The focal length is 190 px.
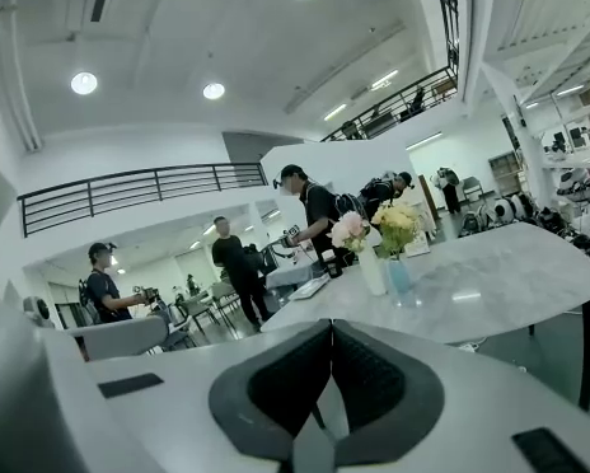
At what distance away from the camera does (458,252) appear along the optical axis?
2.030ft

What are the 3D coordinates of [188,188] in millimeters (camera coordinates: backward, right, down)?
(-4440, -2605, -1117)

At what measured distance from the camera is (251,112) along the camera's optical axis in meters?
5.792

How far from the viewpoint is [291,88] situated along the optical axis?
5.475 m

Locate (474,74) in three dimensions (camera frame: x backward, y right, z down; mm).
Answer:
(-1661, 2819, -2715)

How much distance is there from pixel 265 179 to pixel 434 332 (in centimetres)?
590.6

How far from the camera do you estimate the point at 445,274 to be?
0.534m

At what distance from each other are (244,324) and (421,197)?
401.6 centimetres

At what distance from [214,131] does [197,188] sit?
1.996 m

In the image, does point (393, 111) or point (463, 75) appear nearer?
point (463, 75)

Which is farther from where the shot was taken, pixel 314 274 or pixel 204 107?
pixel 204 107

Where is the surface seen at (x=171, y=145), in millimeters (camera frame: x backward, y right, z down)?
(-4379, -3264, -2253)

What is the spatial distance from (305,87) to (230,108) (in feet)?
8.601

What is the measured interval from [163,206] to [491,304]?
4.999m

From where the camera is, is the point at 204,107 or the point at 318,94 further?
the point at 318,94

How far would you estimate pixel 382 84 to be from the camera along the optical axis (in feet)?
17.606

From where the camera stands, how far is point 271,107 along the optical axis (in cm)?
622.5

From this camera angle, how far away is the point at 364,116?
5.074m

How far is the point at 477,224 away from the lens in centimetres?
199.7

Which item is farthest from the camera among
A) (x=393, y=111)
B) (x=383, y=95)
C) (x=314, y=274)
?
(x=383, y=95)

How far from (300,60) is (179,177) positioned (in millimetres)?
4636

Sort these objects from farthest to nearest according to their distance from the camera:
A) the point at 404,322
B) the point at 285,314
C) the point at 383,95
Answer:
the point at 383,95 > the point at 285,314 > the point at 404,322

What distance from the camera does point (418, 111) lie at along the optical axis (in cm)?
386.3
